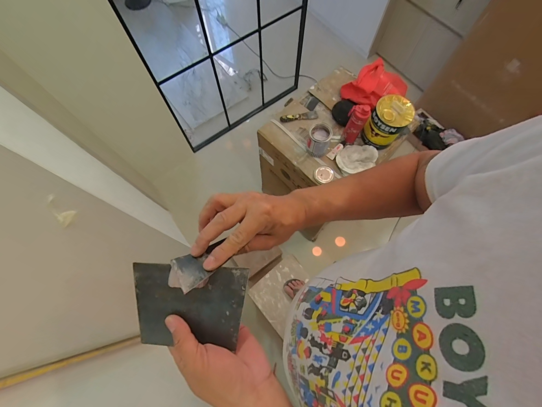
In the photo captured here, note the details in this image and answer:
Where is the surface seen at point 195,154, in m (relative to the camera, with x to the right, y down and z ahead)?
(-0.613, -0.397, 2.033)

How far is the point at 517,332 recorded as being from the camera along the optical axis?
152 millimetres

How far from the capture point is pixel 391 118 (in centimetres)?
100.3

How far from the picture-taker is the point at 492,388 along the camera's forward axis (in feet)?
0.496

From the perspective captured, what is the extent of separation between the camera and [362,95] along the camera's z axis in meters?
1.177

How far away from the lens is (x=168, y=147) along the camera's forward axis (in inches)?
75.99

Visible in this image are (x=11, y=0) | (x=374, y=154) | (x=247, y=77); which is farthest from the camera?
(x=247, y=77)

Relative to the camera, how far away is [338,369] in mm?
260

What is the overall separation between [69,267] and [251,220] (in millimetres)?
455

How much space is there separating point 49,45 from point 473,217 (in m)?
2.204

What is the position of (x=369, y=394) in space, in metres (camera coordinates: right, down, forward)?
(0.084, 0.164, 0.215)

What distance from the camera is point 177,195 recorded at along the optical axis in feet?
6.662

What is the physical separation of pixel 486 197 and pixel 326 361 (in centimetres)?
22.7

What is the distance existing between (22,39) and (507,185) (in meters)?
2.258

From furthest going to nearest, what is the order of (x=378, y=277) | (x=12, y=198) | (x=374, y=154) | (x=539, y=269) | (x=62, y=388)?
(x=374, y=154) > (x=12, y=198) > (x=62, y=388) > (x=378, y=277) > (x=539, y=269)

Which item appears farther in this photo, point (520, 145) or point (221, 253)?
point (221, 253)

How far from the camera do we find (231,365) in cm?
26.7

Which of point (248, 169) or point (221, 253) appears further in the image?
point (248, 169)

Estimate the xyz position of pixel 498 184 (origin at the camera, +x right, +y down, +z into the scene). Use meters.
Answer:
(0.180, -0.015, 0.199)

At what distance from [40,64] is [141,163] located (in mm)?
781

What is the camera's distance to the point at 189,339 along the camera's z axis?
0.908 ft

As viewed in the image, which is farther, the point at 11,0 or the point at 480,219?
the point at 11,0

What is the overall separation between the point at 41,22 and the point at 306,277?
6.868ft
